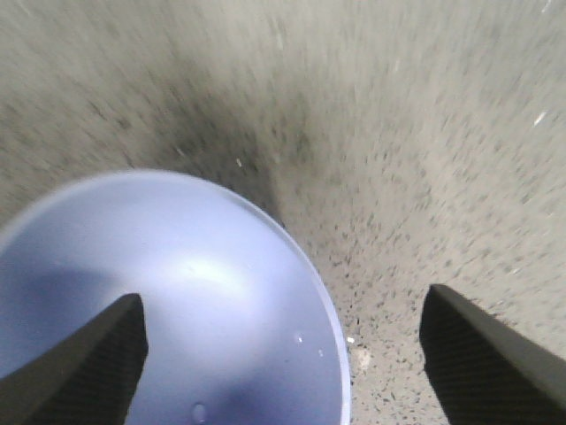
Determine whether the smaller blue bowl @ (158, 292) is located at a distance greater than 10 centimetres from the camera. (yes/no)
=> Yes
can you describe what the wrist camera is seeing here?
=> a smooth, pale blue-purple round dish, like a bowl or plate, fills the lower left and is cut off by the edge of the photo. it's sitting on a speckled grey-beige surface that looks like stone or a countertop. two dark, blurry gripper fingers poke in from the bottom left and bottom right.
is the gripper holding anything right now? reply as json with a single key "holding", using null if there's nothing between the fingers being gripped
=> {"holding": null}
